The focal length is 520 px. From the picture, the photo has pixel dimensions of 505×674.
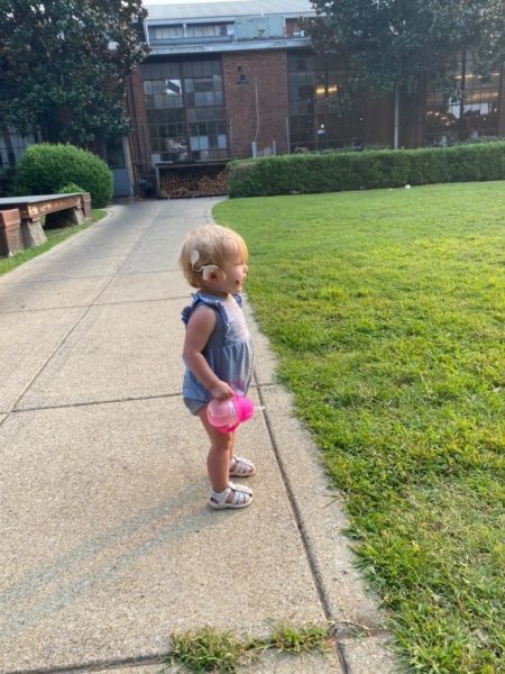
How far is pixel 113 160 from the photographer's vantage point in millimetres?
24422

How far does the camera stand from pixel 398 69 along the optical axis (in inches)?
933

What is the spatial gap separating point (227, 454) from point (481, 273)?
4.01 m

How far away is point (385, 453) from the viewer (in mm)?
2254

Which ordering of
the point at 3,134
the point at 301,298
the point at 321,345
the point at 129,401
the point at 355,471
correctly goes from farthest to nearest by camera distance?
1. the point at 3,134
2. the point at 301,298
3. the point at 321,345
4. the point at 129,401
5. the point at 355,471

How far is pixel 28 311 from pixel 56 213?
8402 mm

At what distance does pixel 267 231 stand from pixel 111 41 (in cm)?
1796

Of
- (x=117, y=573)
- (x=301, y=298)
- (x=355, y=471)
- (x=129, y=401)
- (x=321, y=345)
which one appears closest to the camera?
(x=117, y=573)

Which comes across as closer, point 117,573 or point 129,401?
point 117,573

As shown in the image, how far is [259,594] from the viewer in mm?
1613

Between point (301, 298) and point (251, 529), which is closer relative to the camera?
point (251, 529)

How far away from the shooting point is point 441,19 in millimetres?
22469

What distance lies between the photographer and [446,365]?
309cm

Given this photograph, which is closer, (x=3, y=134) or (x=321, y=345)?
(x=321, y=345)

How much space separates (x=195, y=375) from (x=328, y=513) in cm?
72

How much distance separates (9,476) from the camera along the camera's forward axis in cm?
235

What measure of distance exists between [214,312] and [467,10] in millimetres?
27193

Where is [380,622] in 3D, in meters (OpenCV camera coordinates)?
(0.36, 0.81, 1.47)

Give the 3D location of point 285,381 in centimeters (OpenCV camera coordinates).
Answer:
(20, 27, 314)

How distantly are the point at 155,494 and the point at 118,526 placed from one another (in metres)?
0.22

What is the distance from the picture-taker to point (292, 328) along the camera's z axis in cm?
396

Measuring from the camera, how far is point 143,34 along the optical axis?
25125 mm

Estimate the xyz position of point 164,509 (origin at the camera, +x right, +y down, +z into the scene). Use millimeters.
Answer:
(-353, 690, 2074)
